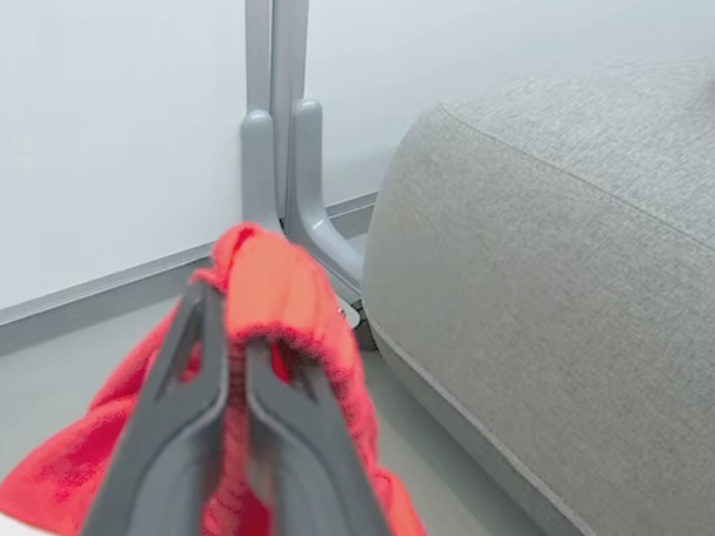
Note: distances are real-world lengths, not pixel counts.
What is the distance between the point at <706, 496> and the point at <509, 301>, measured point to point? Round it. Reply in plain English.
About 16 centimetres, straight-line.
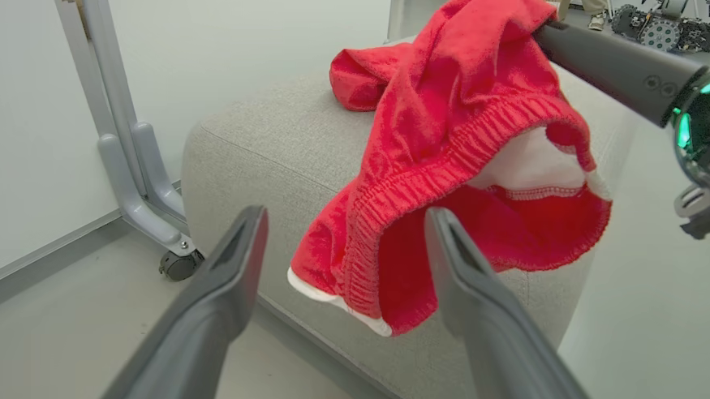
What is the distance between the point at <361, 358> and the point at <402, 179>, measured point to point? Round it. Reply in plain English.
About 37 centimetres, straight-line.
